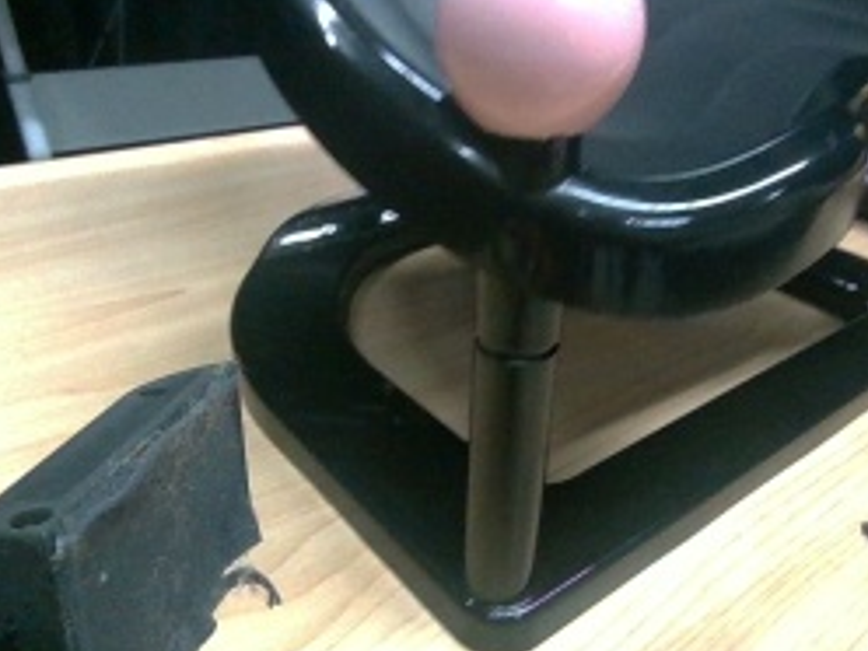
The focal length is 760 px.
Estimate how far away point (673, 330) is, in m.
0.31
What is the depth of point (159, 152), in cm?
45.0
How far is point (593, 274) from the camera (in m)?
0.12
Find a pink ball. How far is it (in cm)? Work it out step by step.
Position in the image: (544, 40)
Edges: (435, 50), (642, 50)
Size in the image = 642 - 435 = 207 px
Physical size ≈ 2.9 cm
Depth = focal length * physical size / size in the image = 760 * 2.9 / 207 = 10.6 cm
